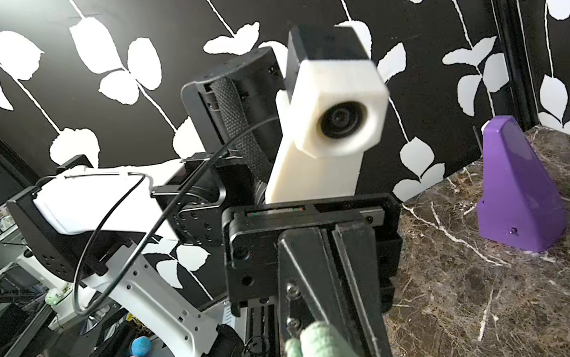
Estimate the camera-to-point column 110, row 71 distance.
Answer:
26.8 in
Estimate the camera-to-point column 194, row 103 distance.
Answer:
8.0 in
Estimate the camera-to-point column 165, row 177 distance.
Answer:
11.1 in
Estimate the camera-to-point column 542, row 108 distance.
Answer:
27.0 in
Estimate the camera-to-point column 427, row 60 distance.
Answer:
27.2 in
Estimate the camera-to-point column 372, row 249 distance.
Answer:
6.0 in
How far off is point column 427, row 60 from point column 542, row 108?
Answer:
11.1 in
